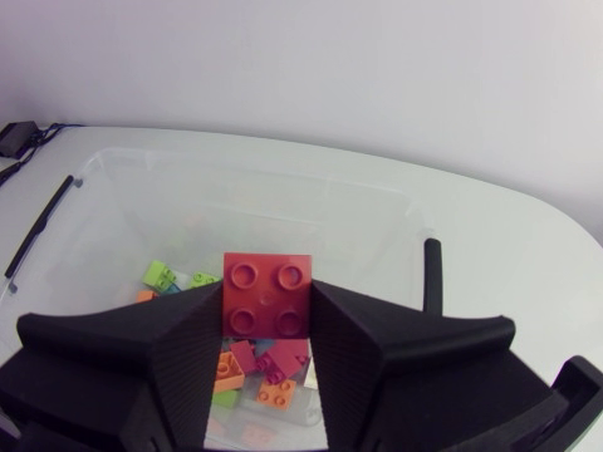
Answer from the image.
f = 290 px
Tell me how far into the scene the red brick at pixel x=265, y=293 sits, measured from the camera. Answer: ~10 cm.
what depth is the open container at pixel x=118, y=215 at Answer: ~24 cm.
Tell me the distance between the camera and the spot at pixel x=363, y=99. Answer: ~40 cm.
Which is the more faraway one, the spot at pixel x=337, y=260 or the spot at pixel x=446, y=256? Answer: The spot at pixel x=446, y=256.
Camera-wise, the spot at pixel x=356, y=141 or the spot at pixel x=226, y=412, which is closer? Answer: The spot at pixel x=226, y=412.
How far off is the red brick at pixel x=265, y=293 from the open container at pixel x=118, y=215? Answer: ~22 cm.
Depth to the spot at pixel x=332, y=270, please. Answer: ~25 cm.
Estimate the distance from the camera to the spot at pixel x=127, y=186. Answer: ~23 cm.
